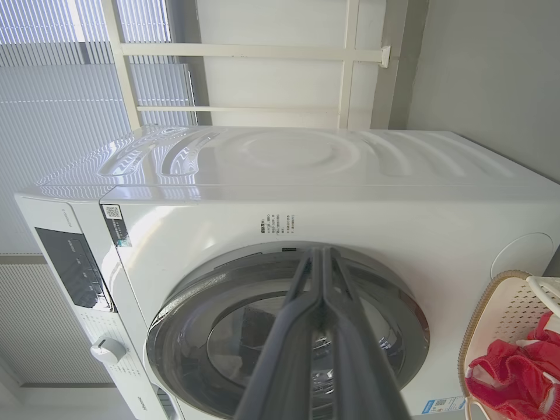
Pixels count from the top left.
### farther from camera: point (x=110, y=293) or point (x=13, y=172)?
Point (x=13, y=172)

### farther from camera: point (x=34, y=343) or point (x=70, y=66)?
Point (x=34, y=343)

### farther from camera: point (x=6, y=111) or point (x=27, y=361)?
Point (x=27, y=361)

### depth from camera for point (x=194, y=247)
Approximately 37.2 cm

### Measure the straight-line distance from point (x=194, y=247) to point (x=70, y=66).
Approximately 108.3 cm

